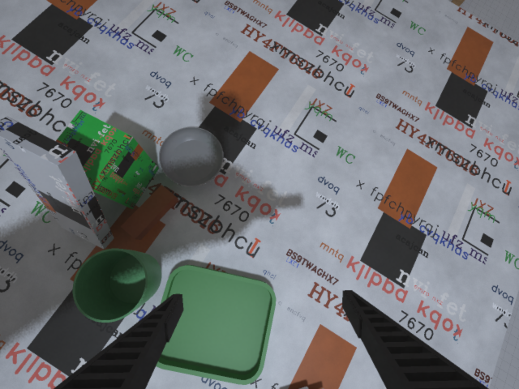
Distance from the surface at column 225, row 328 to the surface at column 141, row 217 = 17.3 centimetres
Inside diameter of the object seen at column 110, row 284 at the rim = 6.6 centimetres
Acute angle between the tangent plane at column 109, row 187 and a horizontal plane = 90 deg
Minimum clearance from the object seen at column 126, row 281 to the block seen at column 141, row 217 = 1.4 centimetres
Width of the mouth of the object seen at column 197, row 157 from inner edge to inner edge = 8.3 centimetres
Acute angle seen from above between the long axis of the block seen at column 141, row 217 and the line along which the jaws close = 50 deg
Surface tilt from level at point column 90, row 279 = 87 deg
